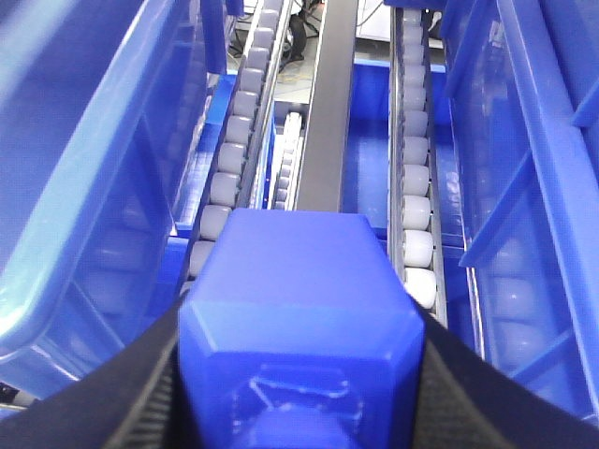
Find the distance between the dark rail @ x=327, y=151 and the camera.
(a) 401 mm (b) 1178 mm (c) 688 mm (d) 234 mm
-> a
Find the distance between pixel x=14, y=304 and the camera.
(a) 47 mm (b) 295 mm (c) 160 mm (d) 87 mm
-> c
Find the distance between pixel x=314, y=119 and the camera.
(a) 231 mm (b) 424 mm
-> b
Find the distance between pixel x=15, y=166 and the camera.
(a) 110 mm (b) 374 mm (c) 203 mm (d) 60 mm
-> b
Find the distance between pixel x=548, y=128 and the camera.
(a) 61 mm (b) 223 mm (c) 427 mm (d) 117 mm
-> b
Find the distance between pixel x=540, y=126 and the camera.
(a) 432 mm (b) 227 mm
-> b
